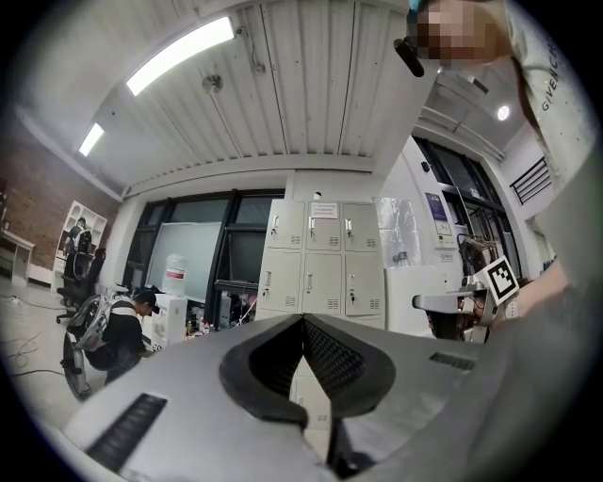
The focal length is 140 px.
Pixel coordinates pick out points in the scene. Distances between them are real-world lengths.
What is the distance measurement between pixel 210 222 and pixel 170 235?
98.2cm

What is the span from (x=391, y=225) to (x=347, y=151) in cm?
132.5

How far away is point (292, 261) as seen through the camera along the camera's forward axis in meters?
1.035

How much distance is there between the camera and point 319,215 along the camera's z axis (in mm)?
1148

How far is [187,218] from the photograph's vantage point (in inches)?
89.89

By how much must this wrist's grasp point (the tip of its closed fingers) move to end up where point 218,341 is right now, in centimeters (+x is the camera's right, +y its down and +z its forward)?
(-5.3, 0.0, -4.9)

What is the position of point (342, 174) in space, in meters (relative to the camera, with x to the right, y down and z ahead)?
(0.571, -0.956, 1.869)

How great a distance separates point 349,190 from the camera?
69.53 inches

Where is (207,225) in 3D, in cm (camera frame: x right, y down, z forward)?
(-158.0, -27.4, 212.1)

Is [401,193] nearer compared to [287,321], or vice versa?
[287,321]

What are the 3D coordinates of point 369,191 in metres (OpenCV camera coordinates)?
(0.906, -0.675, 1.745)

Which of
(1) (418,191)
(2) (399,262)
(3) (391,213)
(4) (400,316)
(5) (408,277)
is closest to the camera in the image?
(4) (400,316)

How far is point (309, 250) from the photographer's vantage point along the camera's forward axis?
1053 mm

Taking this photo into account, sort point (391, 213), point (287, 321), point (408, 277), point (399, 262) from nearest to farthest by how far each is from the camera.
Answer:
1. point (287, 321)
2. point (408, 277)
3. point (399, 262)
4. point (391, 213)

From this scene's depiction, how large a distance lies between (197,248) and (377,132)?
3090mm

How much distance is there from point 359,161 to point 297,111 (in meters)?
1.077

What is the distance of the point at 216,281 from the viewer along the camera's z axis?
1.726 metres

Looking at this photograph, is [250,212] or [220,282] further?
[250,212]

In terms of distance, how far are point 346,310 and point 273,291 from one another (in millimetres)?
521

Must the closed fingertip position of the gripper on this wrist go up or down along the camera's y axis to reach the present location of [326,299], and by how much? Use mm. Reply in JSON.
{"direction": "down", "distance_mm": 346}

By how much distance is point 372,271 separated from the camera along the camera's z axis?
968 millimetres

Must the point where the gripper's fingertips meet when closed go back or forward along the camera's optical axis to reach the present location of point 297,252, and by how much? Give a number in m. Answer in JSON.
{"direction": "forward", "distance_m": 0.945}

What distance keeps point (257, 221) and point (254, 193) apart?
52.5 cm

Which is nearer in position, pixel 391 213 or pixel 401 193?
pixel 391 213

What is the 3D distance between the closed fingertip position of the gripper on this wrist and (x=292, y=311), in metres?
0.914

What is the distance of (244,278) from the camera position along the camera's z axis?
185.8 centimetres

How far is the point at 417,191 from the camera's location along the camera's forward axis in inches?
67.48
